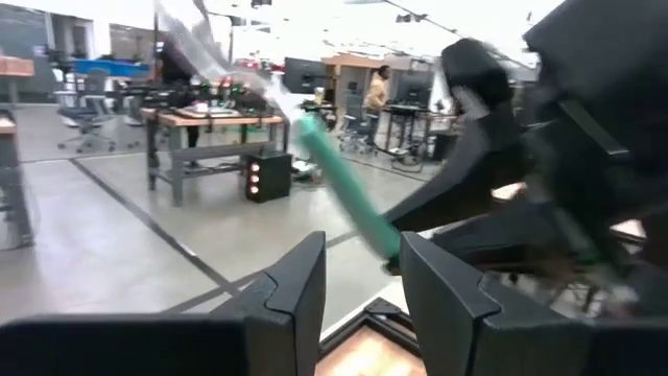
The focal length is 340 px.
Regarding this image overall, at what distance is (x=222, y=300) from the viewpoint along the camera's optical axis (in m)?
1.976

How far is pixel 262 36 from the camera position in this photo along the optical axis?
16.417 ft

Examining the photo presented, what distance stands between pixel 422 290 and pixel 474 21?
19.900 ft

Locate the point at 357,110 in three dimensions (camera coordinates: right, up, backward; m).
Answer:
(0.349, 1.323, -5.550)

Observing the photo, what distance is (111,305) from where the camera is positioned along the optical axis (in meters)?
1.832

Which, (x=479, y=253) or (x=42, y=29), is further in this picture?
(x=42, y=29)

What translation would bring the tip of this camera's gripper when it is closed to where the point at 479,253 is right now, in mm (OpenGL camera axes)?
(55, -9, -43)

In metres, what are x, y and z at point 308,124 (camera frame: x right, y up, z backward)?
(-0.009, 0.022, -0.113)

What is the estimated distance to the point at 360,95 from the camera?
5464 mm

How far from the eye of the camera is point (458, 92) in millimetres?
191

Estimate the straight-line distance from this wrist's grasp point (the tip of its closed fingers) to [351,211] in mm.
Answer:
30

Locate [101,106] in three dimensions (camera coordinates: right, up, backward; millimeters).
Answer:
(-3209, 1161, -4578)

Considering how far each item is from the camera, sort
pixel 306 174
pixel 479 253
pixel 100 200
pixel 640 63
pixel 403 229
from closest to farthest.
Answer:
pixel 640 63 → pixel 479 253 → pixel 403 229 → pixel 100 200 → pixel 306 174

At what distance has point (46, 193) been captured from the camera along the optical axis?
3063 millimetres

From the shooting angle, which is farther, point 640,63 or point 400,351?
point 400,351

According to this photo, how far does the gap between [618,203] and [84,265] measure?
2684 mm

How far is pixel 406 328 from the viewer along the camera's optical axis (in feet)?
2.226

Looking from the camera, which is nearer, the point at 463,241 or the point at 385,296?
the point at 463,241

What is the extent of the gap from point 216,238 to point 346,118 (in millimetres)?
3484

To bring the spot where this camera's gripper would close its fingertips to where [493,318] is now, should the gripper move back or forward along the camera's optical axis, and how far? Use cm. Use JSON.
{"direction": "back", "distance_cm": 5.1}

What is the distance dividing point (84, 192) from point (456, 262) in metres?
3.952

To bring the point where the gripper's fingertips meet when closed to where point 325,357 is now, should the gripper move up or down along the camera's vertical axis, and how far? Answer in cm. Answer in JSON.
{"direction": "down", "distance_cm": 27.0}

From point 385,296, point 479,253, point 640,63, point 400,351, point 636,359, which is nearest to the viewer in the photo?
point 636,359

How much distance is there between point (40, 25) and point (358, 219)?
6102 mm

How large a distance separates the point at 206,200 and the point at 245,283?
1527 mm

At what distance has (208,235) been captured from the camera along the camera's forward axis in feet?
8.926

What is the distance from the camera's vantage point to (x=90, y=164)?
12.983ft
